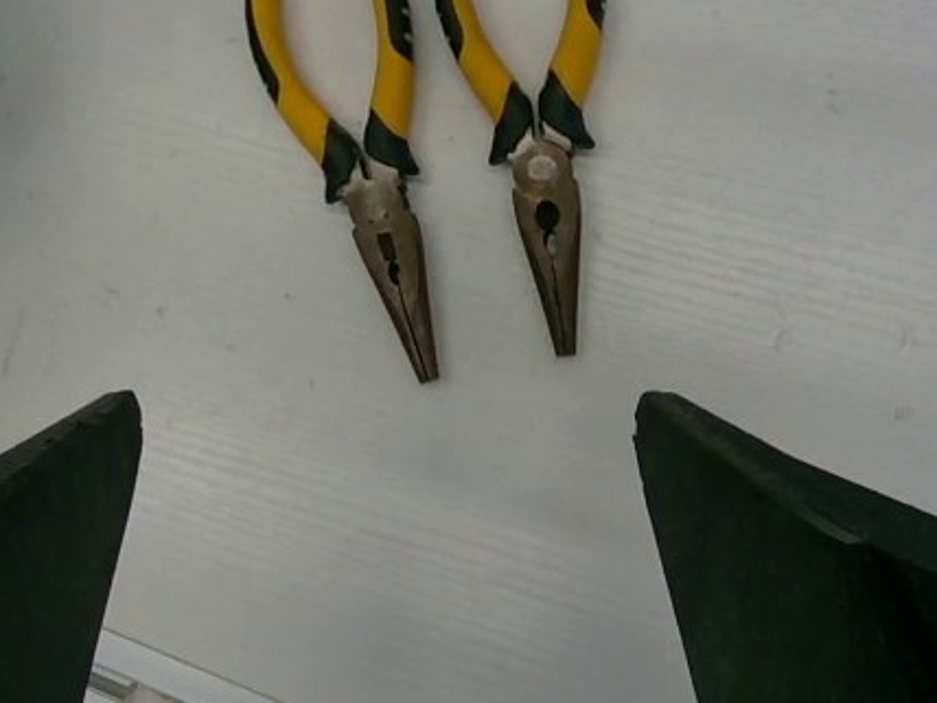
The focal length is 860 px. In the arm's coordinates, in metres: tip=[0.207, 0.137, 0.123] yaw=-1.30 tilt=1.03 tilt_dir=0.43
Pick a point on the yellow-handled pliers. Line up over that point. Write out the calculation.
Yellow-handled pliers: pixel (366, 176)
Going straight down, the gripper lands at: (497, 420)
Gap right in the image ~ -0.039 m
Gap up in the image ~ 0.083 m
Image right, in the arm's axes = (cos(yaw), sin(yaw)) = (cos(-1.30), sin(-1.30)) = (0.267, -0.964)
Image up, in the arm's axes = (-sin(yaw), cos(yaw)) = (0.964, 0.267)
Move = gap right * image right + gap up * image up = -0.039 * (0.267, -0.964) + 0.083 * (0.964, 0.267) = (0.070, 0.060) m
Goal = tip + move = (0.207, 0.137) + (0.070, 0.060) = (0.277, 0.197) m
Length of the move = sqrt(0.070**2 + 0.060**2) = 0.092 m
Lined up before the move (within 0.02 m)? 0.092 >= 0.02, so no
